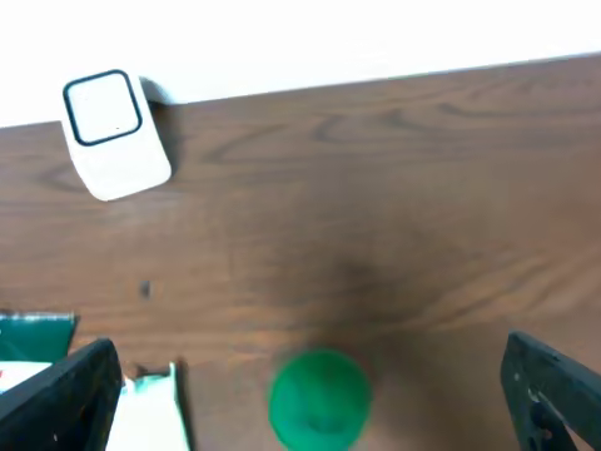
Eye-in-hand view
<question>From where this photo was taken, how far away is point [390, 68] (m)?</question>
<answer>0.536</answer>
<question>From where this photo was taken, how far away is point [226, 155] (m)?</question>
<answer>0.486</answer>
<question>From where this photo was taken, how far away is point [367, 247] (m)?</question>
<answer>0.409</answer>
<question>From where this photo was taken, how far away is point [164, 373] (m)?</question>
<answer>0.351</answer>
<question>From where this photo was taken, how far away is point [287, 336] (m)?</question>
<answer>0.364</answer>
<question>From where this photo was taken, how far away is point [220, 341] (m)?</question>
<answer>0.363</answer>
